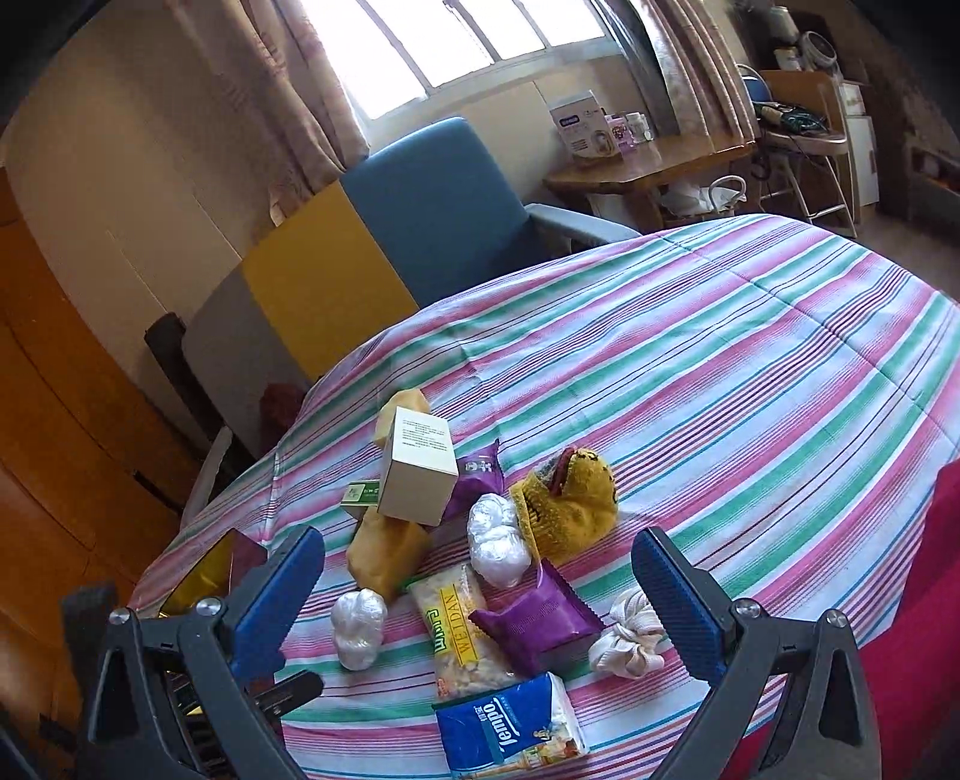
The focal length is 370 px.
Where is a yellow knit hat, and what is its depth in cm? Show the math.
Position in the image: (570, 506)
Edge pixels: (522, 532), (614, 477)
Size in the image = √((614 − 522)² + (532 − 477)²) = 107 px
Actual size ≈ 6.7 cm
Depth = focal length × actual size / size in the image = 370 × 6.7 / 107 = 23.2 cm
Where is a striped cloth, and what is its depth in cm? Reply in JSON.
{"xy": [750, 384], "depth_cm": 23.7}
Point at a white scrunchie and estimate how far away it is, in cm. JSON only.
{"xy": [627, 638], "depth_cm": 15.2}
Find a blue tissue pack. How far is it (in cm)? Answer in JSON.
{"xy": [509, 729], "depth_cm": 13.7}
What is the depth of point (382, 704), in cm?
20.1
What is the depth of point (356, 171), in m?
0.789
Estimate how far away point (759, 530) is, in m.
0.168
